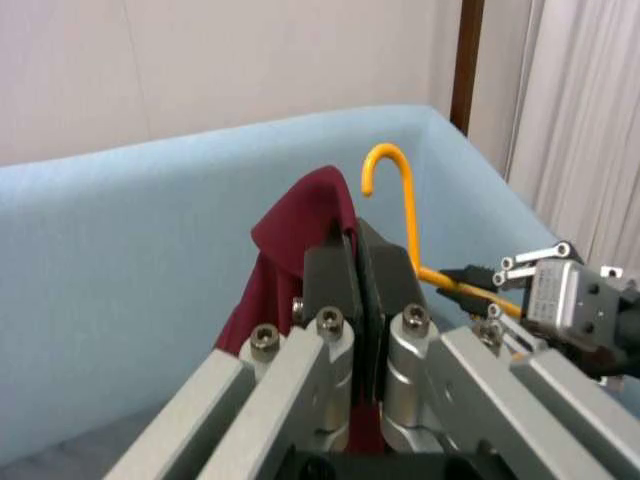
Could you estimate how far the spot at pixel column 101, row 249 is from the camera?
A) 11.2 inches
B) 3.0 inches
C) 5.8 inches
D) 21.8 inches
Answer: D
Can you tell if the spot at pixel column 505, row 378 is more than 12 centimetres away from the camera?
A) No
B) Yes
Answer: A
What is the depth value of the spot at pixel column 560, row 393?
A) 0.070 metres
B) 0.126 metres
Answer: A
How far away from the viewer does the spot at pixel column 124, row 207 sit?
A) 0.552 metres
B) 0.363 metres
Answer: A
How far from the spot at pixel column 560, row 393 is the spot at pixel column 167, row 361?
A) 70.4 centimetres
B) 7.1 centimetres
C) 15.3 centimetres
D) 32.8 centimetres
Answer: A
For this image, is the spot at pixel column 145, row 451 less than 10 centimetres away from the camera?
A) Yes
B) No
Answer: A
